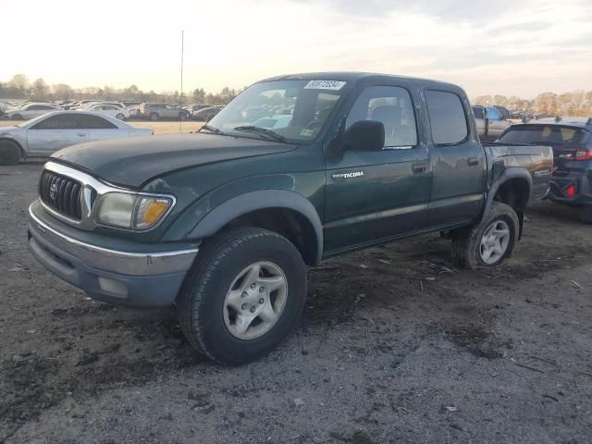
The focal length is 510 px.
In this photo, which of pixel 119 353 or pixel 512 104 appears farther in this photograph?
pixel 512 104

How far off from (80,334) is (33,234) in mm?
778

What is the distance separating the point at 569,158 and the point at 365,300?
17.1 feet

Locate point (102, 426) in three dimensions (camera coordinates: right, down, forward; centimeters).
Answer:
(-100, 106, 263)

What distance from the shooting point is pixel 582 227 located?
26.5 ft

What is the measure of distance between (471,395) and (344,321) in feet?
4.05

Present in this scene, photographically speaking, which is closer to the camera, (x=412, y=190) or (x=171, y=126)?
(x=412, y=190)

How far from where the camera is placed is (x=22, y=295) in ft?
14.0

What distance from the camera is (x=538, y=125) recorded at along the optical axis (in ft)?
28.1

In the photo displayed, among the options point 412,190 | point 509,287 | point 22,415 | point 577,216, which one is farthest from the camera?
point 577,216

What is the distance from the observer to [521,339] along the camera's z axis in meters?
3.89

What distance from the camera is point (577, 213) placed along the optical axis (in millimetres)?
9188

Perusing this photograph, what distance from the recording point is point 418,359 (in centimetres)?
351

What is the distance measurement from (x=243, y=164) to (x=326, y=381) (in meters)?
1.47

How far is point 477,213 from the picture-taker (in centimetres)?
522

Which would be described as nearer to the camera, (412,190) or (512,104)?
(412,190)

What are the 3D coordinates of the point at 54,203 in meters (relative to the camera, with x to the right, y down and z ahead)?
(-1.60, -0.12, 3.37)

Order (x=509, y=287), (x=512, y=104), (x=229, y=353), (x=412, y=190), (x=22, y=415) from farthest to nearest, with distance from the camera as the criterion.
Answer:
1. (x=512, y=104)
2. (x=509, y=287)
3. (x=412, y=190)
4. (x=229, y=353)
5. (x=22, y=415)

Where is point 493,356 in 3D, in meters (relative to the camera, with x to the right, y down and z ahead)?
(1.39, 0.95, 3.59)

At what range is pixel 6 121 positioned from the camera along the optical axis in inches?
1156

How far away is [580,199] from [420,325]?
518 cm

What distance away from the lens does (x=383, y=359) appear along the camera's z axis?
11.5 feet

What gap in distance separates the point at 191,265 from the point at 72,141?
10.7m
